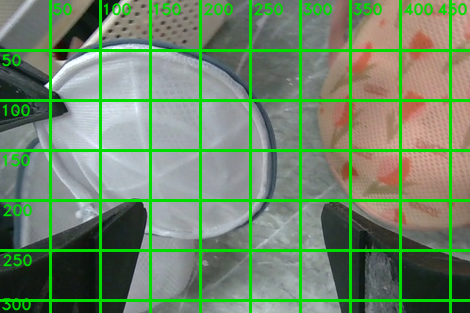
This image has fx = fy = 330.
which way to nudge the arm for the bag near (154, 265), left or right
Left

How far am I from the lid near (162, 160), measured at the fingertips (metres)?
0.07 metres

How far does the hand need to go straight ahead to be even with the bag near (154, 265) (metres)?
0.05 metres

